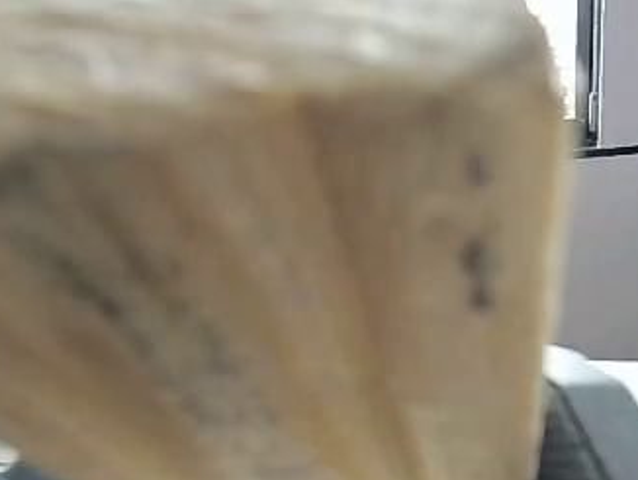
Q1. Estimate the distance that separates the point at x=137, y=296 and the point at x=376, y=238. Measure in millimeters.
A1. 20 mm

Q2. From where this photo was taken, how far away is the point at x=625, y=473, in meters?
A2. 0.055 m

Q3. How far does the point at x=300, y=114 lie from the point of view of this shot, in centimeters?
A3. 4.1 cm

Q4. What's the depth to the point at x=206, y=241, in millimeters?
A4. 46 mm

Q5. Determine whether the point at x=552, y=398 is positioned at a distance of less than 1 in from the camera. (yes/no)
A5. No

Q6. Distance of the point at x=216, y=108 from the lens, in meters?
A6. 0.041 m

